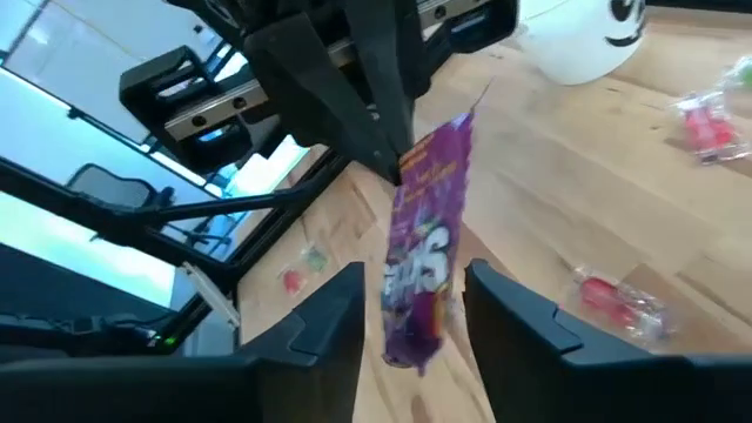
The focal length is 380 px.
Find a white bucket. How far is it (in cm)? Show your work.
Pixel: (581, 34)
Edges: (519, 42), (639, 42)
Size in the image = 639 − 519 = 120 px
Physical size ≈ 12.3 cm
Depth = focal length × physical size ÷ size in the image = 380 × 12.3 ÷ 120 = 39.0 cm
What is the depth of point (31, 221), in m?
2.56
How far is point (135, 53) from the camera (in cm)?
275.1
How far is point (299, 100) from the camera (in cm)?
16.0
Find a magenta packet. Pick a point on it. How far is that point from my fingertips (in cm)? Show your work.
Where the fingertips would meet: at (420, 276), depth ≈ 10.9 cm
Magenta packet: at (429, 199), depth ≈ 10.4 cm
Forward = object depth − fingertip depth = 10.4 − 10.9 = -0.5 cm
Right of the fingertips ≈ 0.2 cm
Down from the fingertips ≈ -2.2 cm
Distance = √(forward² + right² + down²) = √((-0.5)² + 0.2² + (-2.2)²) = 2.3 cm
